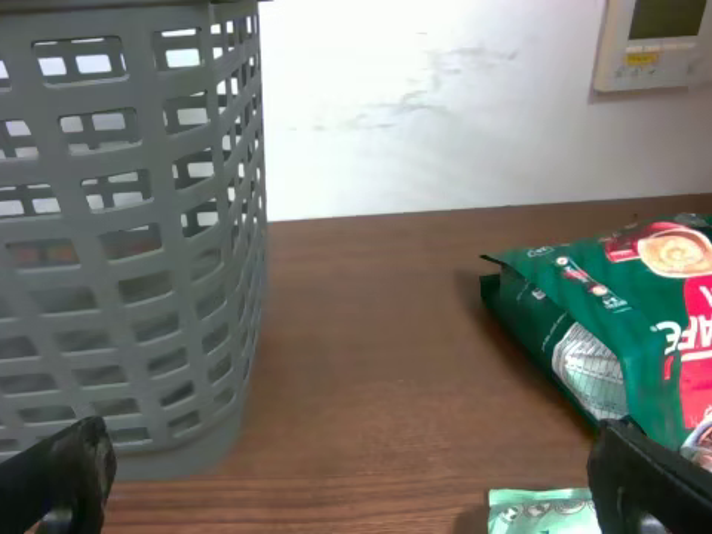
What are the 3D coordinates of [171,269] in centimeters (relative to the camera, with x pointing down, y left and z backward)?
(0.1, 8.0, -20.8)

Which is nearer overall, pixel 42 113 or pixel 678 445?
pixel 42 113

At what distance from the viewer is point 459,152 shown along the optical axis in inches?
23.67

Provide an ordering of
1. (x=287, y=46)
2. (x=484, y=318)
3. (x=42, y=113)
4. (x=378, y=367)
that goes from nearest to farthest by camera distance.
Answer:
1. (x=42, y=113)
2. (x=378, y=367)
3. (x=484, y=318)
4. (x=287, y=46)

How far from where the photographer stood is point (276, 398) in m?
0.348

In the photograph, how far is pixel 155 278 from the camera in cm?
21.9

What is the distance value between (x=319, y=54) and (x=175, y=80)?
1.291ft

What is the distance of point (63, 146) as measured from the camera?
164 millimetres

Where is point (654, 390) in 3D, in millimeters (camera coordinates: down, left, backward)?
(72, -173, -278)

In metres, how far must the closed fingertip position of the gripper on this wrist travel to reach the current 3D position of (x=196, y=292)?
0.150

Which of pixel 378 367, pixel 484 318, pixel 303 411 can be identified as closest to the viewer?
pixel 303 411

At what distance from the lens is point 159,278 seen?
0.723ft

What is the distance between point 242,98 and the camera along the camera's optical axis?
0.258 metres

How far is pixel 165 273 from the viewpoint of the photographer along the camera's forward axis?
0.221 metres

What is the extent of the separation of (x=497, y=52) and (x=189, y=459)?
1.673ft

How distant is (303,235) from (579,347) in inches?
14.33

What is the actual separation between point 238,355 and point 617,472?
227 mm

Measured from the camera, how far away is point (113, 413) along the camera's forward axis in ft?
0.814

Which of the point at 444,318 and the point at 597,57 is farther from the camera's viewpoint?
the point at 597,57

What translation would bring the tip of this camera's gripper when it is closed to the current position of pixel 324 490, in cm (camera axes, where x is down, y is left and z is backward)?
(9.6, 1.8, -18.6)

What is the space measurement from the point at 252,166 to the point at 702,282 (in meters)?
0.304

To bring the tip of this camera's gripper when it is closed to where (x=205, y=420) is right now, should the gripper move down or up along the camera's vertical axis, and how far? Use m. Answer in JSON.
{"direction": "down", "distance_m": 0.053}

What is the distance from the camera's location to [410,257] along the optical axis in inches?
20.80

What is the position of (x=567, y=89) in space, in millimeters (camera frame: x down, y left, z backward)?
(-210, -250, -568)

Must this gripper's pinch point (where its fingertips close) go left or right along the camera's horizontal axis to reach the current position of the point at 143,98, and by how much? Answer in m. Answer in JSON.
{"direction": "left", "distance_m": 0.074}

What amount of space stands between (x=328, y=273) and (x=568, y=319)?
0.843ft
